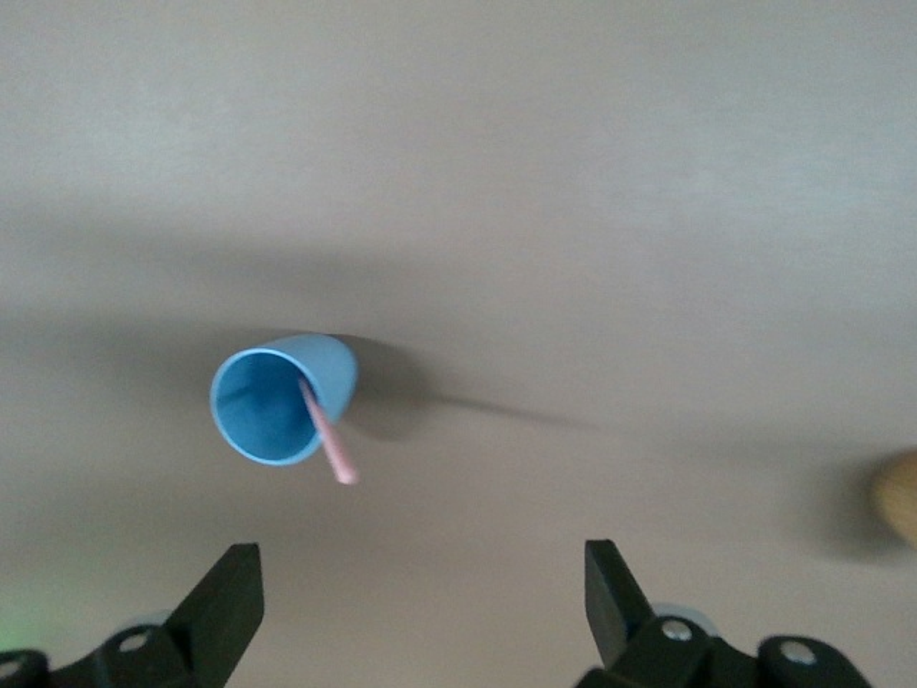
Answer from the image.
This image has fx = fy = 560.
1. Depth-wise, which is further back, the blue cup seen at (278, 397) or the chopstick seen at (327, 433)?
The blue cup
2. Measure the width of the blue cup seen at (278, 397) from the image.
~10.6 cm
